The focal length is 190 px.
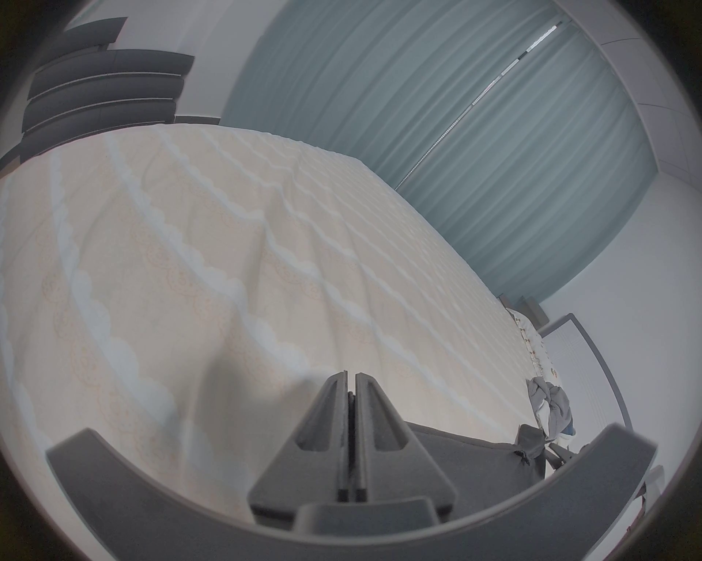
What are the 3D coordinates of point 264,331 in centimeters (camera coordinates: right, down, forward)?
(-5.7, 3.4, 11.7)

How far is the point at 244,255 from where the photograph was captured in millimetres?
145

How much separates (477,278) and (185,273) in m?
1.226

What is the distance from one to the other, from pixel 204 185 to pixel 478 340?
0.541m

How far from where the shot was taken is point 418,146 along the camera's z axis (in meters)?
1.038

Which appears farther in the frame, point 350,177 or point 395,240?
point 350,177

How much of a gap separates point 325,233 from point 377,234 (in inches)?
5.95

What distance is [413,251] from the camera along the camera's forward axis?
43.9cm

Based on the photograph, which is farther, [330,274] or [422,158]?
[422,158]

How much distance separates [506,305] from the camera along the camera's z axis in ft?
4.505

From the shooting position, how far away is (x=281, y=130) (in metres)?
1.213

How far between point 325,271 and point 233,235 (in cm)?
9.6

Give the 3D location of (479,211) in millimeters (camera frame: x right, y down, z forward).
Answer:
(902, -483, 1120)

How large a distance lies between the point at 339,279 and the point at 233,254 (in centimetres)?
10.7

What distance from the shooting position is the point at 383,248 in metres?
0.332

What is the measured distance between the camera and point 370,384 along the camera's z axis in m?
0.080

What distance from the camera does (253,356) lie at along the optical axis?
10.3 centimetres

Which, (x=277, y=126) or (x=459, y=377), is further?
(x=277, y=126)

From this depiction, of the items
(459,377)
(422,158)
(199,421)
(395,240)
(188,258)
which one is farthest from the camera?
(422,158)

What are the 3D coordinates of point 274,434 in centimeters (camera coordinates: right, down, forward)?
(-4.2, 8.4, 8.2)

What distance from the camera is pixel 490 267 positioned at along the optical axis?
130.8cm

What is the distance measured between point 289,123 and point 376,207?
1.325 metres

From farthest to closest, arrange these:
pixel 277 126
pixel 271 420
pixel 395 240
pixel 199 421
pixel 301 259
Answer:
pixel 277 126, pixel 395 240, pixel 301 259, pixel 271 420, pixel 199 421
